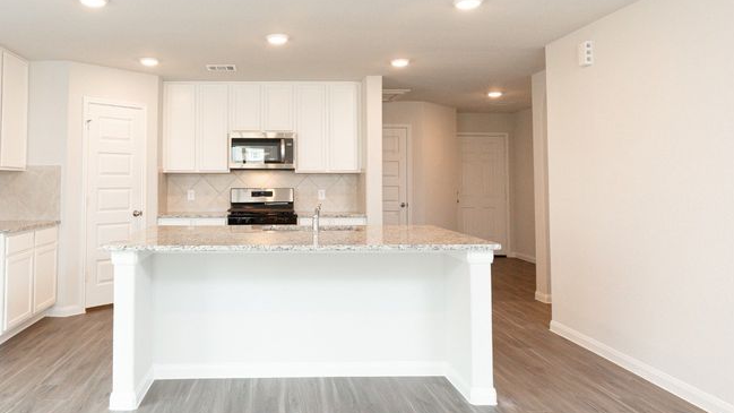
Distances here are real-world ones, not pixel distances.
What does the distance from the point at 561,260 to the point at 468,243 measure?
191 cm

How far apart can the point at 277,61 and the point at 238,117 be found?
3.44 ft

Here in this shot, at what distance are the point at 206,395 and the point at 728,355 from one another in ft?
9.43

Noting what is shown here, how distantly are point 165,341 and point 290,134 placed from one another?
3.13 meters

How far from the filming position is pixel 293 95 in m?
5.73

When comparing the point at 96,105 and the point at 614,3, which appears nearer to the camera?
the point at 614,3

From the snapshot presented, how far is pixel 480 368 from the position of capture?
2.97 meters

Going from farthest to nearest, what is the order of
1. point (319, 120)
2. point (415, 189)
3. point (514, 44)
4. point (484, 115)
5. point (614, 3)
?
1. point (484, 115)
2. point (415, 189)
3. point (319, 120)
4. point (514, 44)
5. point (614, 3)

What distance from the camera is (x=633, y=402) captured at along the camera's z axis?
3161mm

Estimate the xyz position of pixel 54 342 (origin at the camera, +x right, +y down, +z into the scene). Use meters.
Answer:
(-2.53, 1.10, 3.66)

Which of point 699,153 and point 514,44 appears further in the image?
point 514,44

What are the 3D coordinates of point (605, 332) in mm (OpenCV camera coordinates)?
(1671, 915, 3973)

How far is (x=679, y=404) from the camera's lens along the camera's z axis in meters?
3.19

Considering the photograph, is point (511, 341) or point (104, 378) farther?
point (511, 341)

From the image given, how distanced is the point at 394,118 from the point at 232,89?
8.91 feet

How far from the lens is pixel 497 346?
409 centimetres

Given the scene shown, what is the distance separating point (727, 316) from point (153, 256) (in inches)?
128

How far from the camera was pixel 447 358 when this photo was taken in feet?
11.1

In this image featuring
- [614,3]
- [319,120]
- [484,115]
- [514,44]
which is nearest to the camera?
[614,3]

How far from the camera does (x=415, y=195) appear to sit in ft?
24.7

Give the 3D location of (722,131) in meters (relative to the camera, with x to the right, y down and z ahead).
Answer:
(1.87, -0.40, 3.14)

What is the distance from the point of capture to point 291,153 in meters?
5.65

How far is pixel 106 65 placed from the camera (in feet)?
15.4
